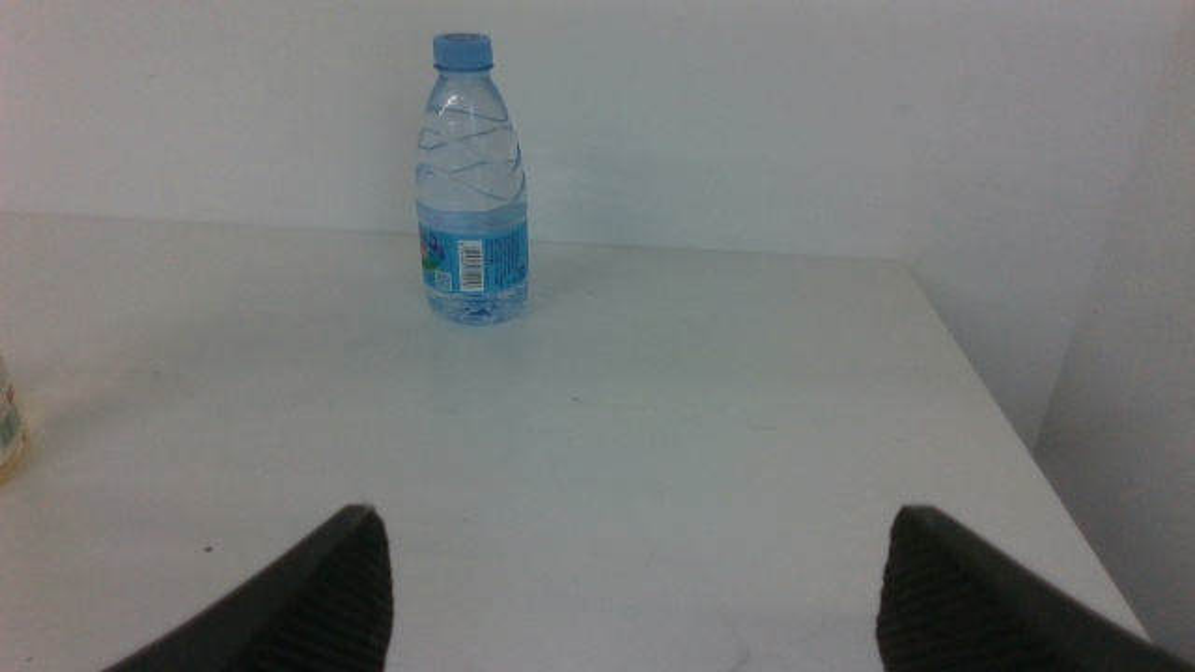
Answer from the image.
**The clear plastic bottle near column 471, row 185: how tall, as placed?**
16.4 centimeters

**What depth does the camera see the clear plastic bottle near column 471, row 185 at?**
48.3 centimeters

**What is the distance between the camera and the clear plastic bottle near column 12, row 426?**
38.4 centimeters

